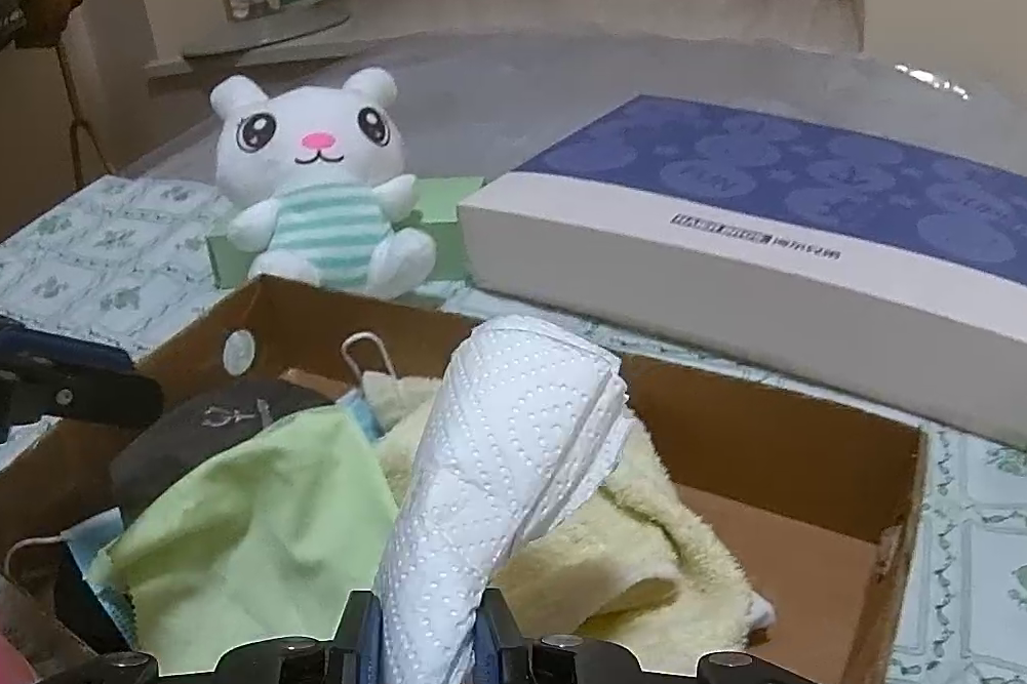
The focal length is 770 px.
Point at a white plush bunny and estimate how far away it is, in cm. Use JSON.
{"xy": [309, 161], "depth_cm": 44.2}
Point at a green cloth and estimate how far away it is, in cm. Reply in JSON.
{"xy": [263, 540], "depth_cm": 27.0}
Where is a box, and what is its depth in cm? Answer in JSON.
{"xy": [890, 272], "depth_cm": 32.9}
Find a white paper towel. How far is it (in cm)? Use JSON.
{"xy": [530, 420], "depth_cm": 15.6}
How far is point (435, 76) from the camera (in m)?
0.926
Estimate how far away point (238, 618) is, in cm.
27.1
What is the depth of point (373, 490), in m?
0.269
